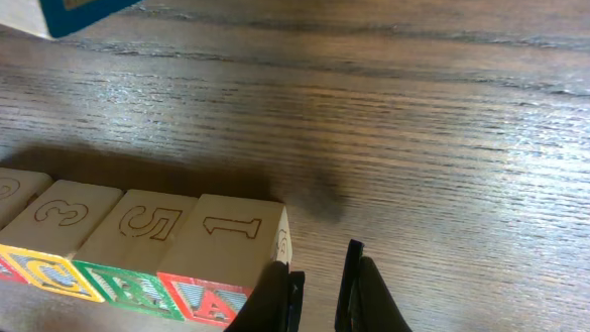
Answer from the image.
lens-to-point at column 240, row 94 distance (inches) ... 3
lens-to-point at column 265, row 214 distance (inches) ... 4
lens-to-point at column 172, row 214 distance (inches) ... 4
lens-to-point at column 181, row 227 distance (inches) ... 4
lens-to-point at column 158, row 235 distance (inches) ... 4
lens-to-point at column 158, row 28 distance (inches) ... 3
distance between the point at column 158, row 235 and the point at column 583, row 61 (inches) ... 4
